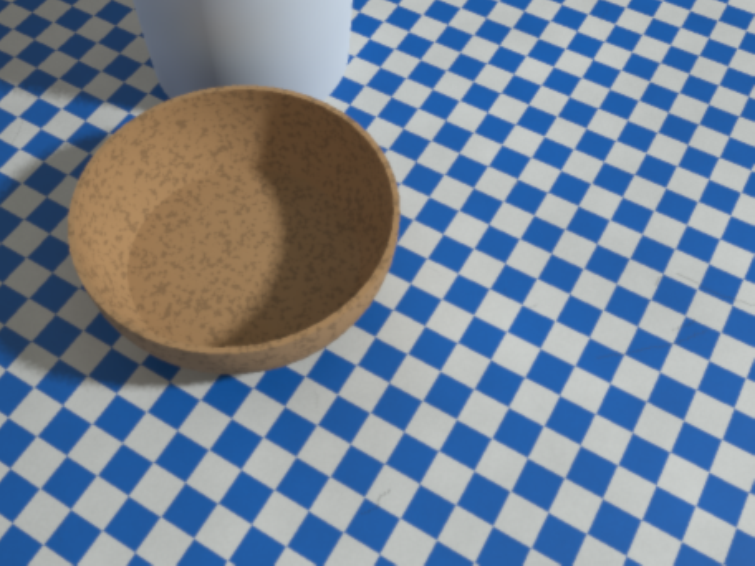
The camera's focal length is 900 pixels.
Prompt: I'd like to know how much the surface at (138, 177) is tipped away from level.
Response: about 66°

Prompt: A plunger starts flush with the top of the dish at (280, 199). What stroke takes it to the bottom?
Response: about 3 centimeters

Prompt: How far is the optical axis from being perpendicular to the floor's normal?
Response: about 58°

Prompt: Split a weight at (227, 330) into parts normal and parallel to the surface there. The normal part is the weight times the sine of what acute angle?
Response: about 90°

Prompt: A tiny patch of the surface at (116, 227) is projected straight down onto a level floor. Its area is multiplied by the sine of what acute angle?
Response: about 30°

